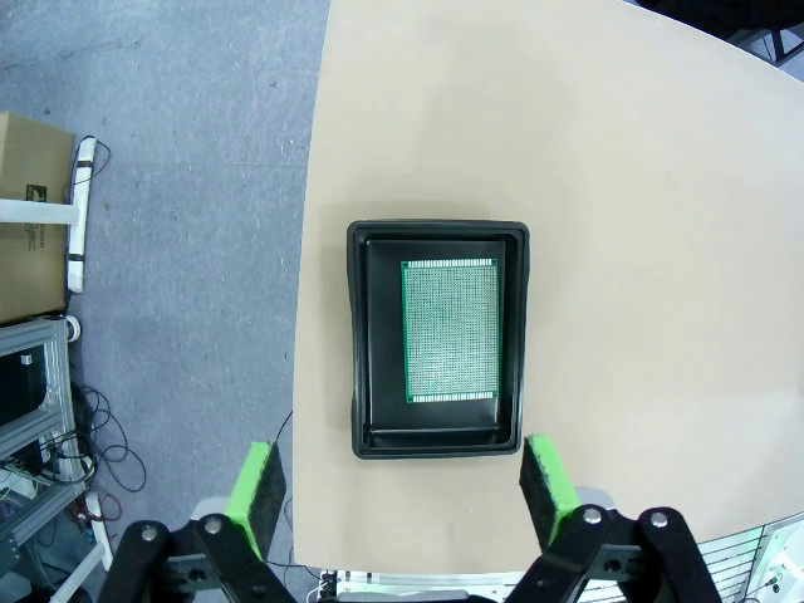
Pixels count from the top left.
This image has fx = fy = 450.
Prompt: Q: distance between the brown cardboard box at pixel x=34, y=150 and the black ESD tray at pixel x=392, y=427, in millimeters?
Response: 1315 mm.

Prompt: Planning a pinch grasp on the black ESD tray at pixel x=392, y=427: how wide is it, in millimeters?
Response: 132 mm.

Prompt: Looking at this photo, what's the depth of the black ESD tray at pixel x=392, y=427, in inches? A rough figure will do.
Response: 15 in.

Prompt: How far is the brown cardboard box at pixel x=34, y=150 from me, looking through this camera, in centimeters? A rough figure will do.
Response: 94 cm.

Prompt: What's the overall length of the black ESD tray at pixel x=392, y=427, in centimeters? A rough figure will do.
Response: 19 cm.

